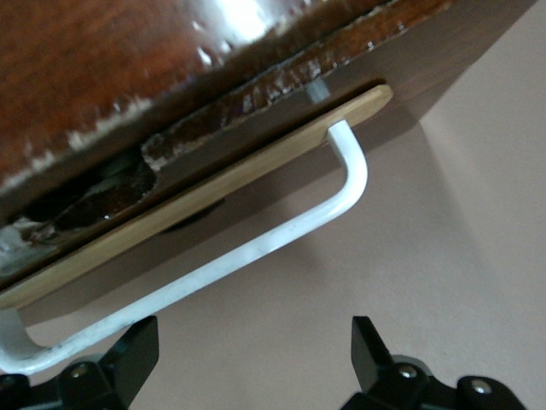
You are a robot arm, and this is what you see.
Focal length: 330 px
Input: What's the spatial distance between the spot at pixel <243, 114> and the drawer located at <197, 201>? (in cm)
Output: 6.1 cm
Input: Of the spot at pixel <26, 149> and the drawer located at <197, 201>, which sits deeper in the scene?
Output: the drawer located at <197, 201>
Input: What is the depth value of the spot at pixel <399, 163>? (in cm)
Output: 27.3 cm
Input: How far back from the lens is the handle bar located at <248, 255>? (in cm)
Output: 12.2 cm
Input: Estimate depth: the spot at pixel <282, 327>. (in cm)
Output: 27.1 cm
